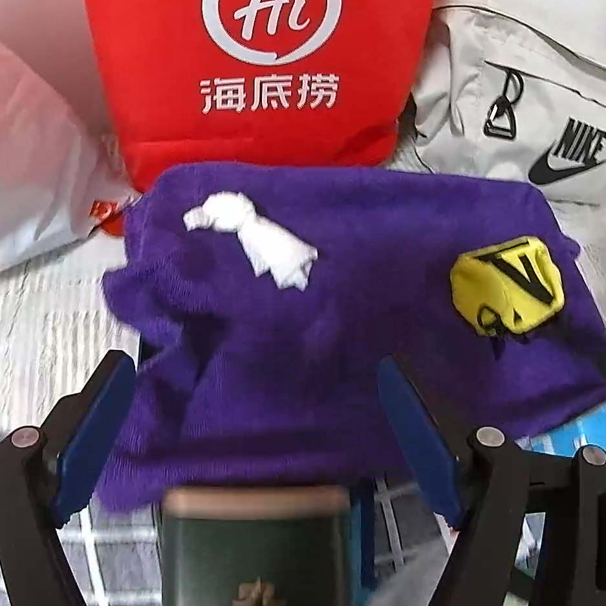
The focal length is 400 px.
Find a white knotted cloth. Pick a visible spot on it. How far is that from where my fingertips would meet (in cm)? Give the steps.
Where the fingertips would meet: at (256, 356), depth ≈ 13.1 cm
White knotted cloth: at (258, 237), depth ≈ 26.0 cm
Ahead = object depth − fingertip depth = 26.0 − 13.1 = 12.9 cm
Right of the fingertips ≈ 0.1 cm
Down from the fingertips ≈ -4.5 cm
Straight-line distance = √(ahead² + right² + down²) = √(12.9² + 0.1² + (-4.5)²) = 13.7 cm
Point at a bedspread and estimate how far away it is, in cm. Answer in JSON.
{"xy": [6, 321], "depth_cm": 24.3}
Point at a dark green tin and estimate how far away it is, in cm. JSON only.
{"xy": [258, 561], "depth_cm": 12.2}
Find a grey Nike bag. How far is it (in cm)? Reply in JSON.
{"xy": [523, 121], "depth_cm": 27.9}
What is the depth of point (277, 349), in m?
0.233
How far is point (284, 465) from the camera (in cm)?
16.4
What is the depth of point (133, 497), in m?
0.144
